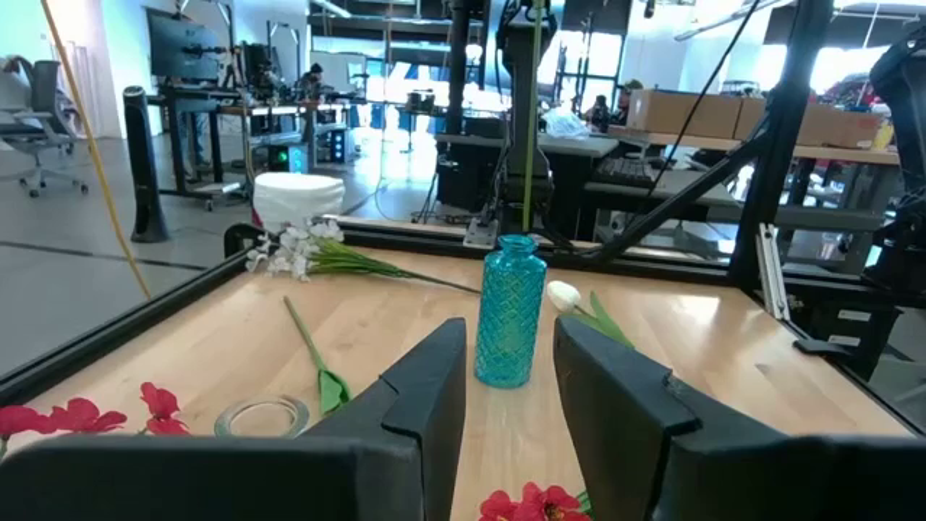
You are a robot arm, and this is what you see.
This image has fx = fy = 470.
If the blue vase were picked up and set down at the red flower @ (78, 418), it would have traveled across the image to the left.
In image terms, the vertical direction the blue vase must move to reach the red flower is down.
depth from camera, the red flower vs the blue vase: closer
